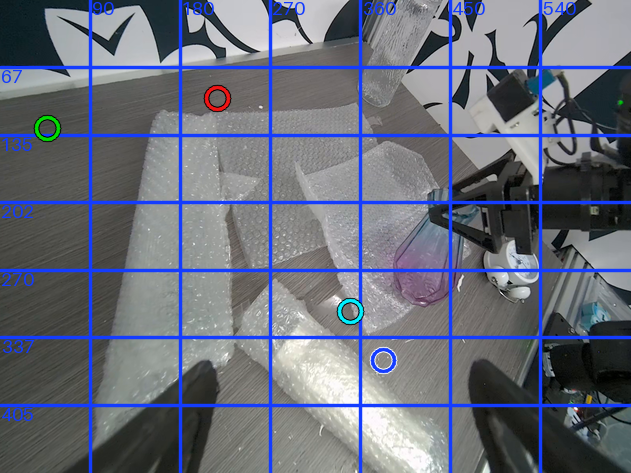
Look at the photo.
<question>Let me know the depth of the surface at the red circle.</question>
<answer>45.9 cm</answer>
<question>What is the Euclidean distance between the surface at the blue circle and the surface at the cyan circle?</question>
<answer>7.4 cm</answer>
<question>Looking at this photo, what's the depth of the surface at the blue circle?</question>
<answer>35.6 cm</answer>
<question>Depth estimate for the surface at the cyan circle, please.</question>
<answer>37.1 cm</answer>
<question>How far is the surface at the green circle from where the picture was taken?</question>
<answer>36.0 cm</answer>
